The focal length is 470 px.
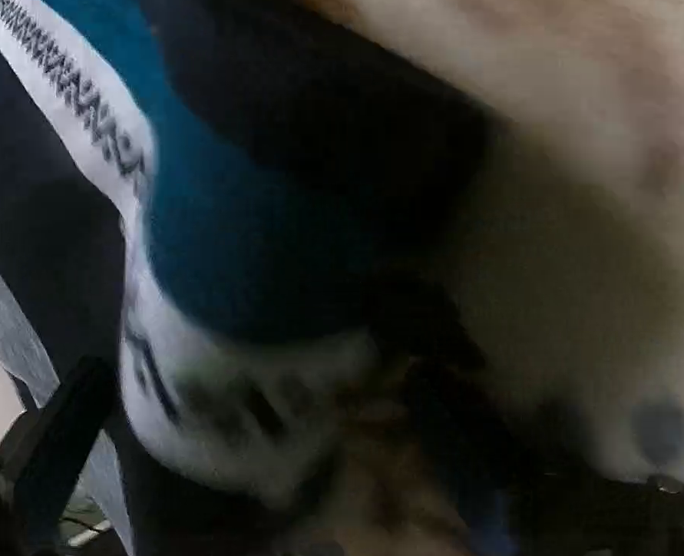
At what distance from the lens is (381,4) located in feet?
0.244

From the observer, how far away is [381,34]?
7.7 cm

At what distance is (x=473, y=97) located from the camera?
0.239 feet

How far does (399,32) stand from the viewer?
2.95 inches
